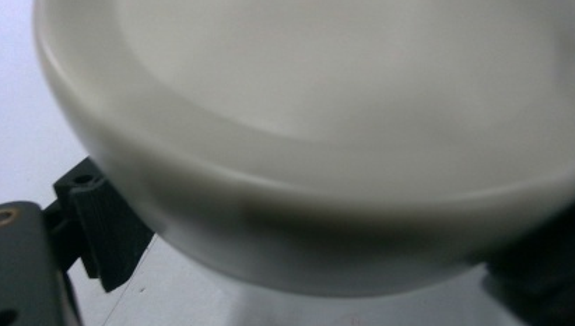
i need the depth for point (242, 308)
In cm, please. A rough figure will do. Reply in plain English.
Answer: Relative to the camera, point (242, 308) sits at a depth of 15 cm.
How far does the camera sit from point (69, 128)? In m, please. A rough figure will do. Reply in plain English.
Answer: The camera sees point (69, 128) at a depth of 0.21 m.
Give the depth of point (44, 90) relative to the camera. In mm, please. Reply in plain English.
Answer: Seen from the camera, point (44, 90) lies at a depth of 225 mm.
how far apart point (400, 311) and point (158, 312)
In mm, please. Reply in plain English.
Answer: Measured in 3D, the distance from point (400, 311) to point (158, 312) is 124 mm.
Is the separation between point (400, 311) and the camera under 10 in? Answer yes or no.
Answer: yes
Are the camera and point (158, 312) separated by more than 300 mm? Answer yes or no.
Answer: no
